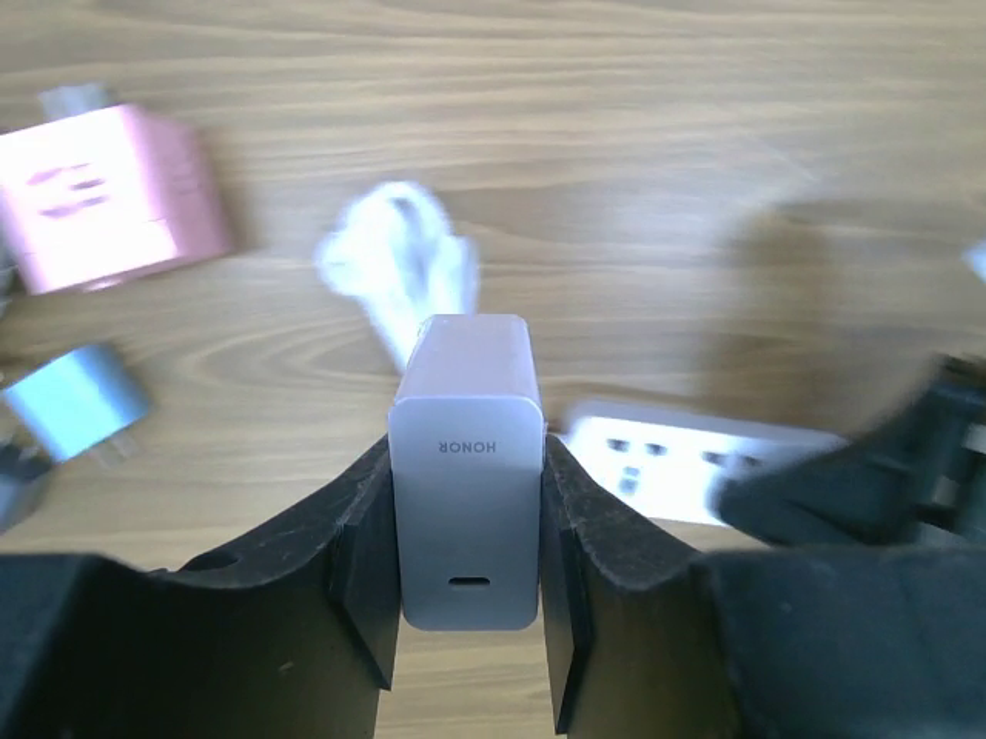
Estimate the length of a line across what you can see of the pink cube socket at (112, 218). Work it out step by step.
Actual size ≈ 6.1 cm
Edge pixels: (83, 112), (128, 277)
Apparent size = √((128 - 83)² + (277 - 112)²) = 171 px
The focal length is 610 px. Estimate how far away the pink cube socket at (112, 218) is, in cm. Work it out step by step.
Depth = focal length × actual size / apparent size = 610 × 6.1 / 171 = 21.8 cm
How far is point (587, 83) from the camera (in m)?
0.283
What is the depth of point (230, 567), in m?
0.069
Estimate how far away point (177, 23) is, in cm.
26.8
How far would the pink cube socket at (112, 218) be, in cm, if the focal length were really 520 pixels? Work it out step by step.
Depth = focal length × actual size / apparent size = 520 × 6.1 / 171 = 18.5 cm
